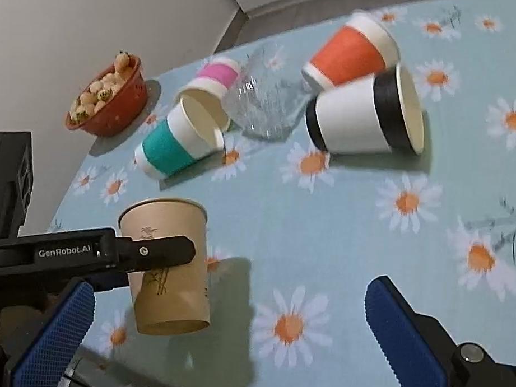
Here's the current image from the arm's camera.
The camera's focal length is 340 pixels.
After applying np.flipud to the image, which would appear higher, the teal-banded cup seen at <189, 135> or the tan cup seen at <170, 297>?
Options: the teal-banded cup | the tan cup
the tan cup

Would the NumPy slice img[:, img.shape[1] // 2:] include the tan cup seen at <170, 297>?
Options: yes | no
no

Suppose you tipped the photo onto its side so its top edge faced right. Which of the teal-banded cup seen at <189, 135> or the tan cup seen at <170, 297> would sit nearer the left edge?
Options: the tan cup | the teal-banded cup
the tan cup

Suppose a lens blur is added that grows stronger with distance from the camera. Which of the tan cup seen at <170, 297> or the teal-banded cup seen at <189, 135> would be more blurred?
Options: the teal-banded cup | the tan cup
the teal-banded cup

